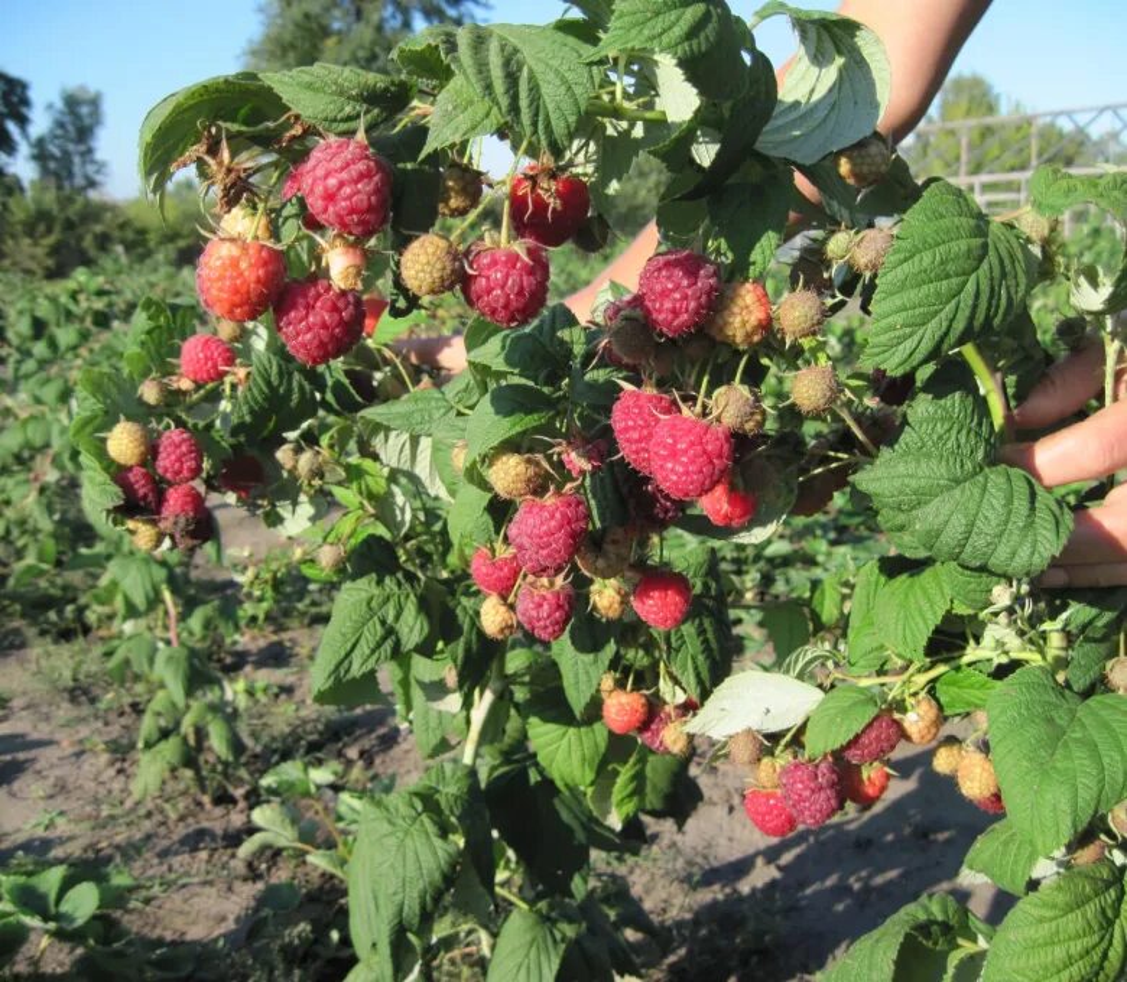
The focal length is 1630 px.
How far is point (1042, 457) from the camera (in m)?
0.472
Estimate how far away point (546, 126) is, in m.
0.365
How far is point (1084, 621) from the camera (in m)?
0.488
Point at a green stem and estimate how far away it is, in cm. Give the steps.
Pixel: (987, 384)
Edges: (970, 341), (1004, 429)
Size in pixels = √((1004 - 970)² + (429 - 341)²) = 94 px
Physical size ≈ 2.7 cm
Depth = focal length · physical size / size in pixels = 1630 · 2.7 / 94 = 46.8 cm
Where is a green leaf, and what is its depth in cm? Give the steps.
Pixel: (961, 493)
Edges: (895, 444), (1051, 559)
Size in pixels = √((1051 - 895)² + (559 - 444)²) = 194 px
Physical size ≈ 5.3 cm
Depth = focal length · physical size / size in pixels = 1630 · 5.3 / 194 = 44.5 cm
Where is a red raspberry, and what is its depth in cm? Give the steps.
Pixel: (347, 187)
Edges: (317, 146), (379, 230)
Size in pixels = √((379 - 317)² + (230 - 146)²) = 104 px
Physical size ≈ 2.4 cm
Depth = focal length · physical size / size in pixels = 1630 · 2.4 / 104 = 37.6 cm
